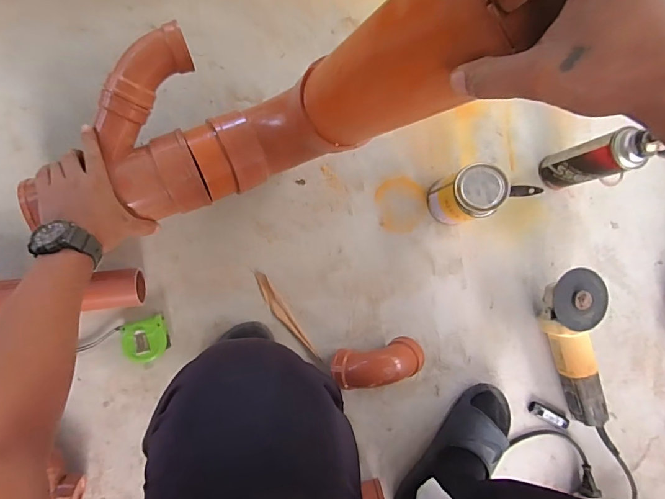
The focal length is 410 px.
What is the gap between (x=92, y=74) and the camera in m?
0.616

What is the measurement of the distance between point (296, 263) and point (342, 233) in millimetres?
94

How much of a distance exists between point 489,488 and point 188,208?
568mm

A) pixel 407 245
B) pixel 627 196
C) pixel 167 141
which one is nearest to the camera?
pixel 167 141

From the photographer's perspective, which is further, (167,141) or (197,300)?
(197,300)

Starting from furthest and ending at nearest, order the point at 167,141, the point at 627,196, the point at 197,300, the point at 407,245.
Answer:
1. the point at 627,196
2. the point at 407,245
3. the point at 197,300
4. the point at 167,141

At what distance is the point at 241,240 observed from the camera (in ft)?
2.091

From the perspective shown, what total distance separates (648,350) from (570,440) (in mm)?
220

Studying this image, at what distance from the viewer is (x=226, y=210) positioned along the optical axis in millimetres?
626

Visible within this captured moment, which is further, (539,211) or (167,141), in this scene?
(539,211)

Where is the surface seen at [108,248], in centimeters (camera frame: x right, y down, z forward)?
(-27.4, -0.1, 48.6)

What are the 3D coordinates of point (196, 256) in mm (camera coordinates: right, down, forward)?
(-213, 10, 629)

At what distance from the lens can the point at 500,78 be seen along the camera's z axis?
24.7 centimetres

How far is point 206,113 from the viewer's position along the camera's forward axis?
64.8 centimetres

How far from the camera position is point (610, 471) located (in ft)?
2.348

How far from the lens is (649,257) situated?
77.2 centimetres

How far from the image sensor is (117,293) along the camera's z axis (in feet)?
1.805

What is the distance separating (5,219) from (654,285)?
3.596 feet

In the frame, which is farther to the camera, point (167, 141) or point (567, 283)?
point (567, 283)

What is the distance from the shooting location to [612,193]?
766 millimetres

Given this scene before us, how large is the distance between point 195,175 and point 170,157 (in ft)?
0.121

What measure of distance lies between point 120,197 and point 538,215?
2.253 feet

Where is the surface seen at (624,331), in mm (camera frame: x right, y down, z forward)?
(517, 146, 738)
